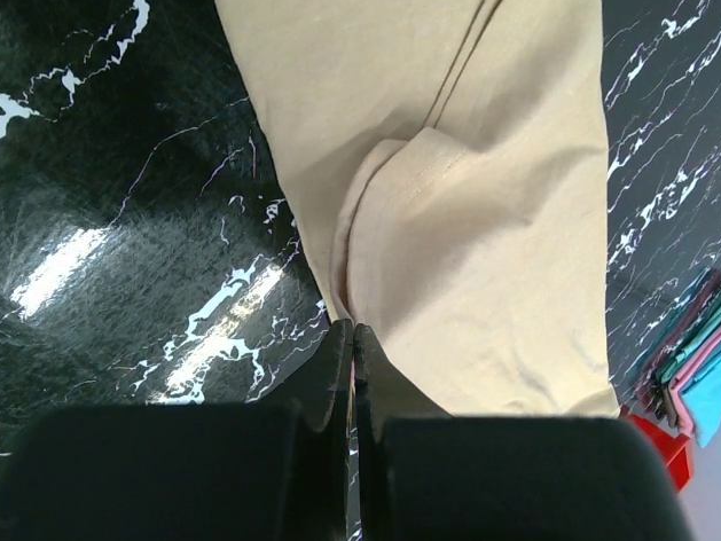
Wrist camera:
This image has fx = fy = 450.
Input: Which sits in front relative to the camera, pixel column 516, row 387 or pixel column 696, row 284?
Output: pixel column 516, row 387
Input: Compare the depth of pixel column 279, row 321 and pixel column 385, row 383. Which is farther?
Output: pixel column 279, row 321
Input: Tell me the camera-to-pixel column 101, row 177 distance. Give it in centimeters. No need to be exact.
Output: 16
